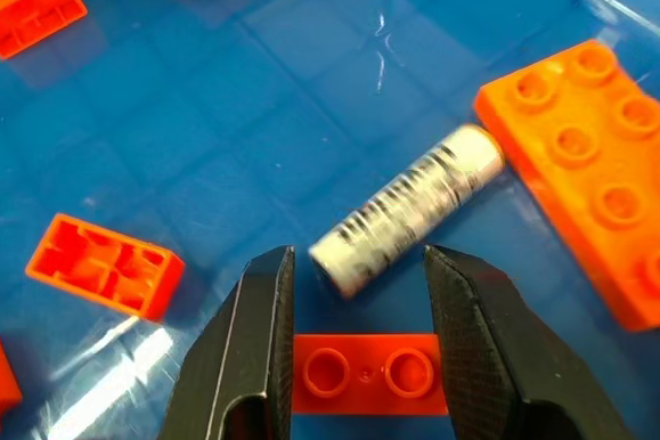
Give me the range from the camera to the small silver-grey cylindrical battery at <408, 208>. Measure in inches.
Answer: 4.1 in
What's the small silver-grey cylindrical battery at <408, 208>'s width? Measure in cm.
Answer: 1.5 cm
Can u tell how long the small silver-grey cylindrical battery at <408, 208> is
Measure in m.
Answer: 0.053 m
